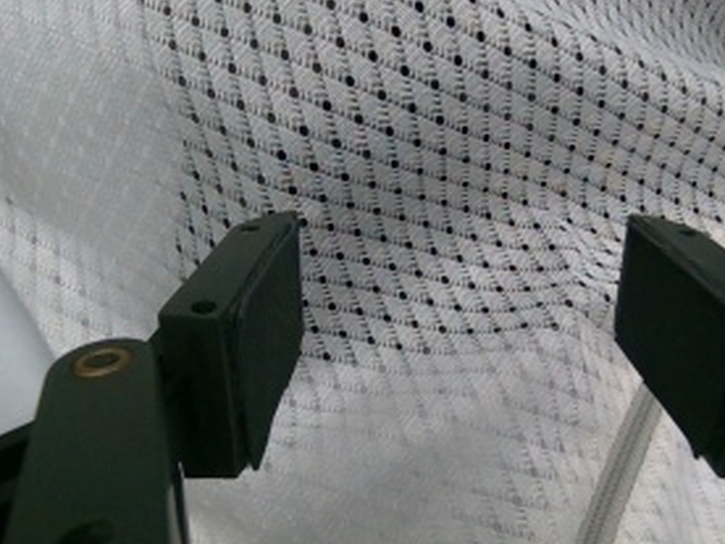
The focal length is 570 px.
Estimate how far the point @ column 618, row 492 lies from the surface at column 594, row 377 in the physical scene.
0.034 m
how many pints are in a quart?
two pints
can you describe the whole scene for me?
a pale, whitish-grey mesh fabric with rows of small holes fills most of the view, with some soft folds in it. two dark gripper fingers reach in from the left and right sides. a light cord-like strip or seam runs along the fabric at the lower right.
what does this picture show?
a close-up of light perforated fabric with a dark robot gripper's fingers in front of it.
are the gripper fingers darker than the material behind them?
yes, they're much darker.
